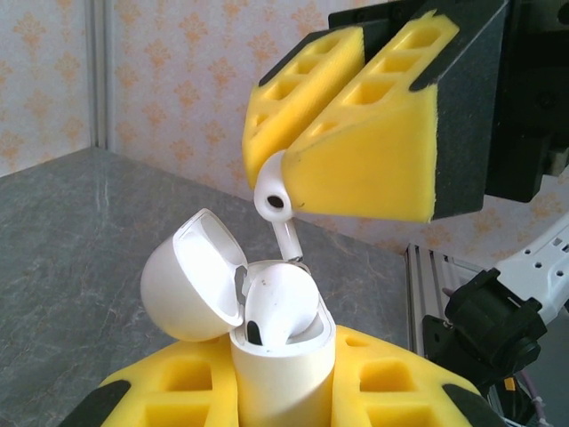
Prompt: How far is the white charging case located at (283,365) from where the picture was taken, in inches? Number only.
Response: 2.6

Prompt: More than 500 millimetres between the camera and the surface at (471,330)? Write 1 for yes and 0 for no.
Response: 0

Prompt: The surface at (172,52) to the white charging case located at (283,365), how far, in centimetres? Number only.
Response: 74.5

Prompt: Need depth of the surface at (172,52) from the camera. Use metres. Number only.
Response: 0.688

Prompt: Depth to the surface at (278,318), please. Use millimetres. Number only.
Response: 70

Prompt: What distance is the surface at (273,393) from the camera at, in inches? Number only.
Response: 2.6

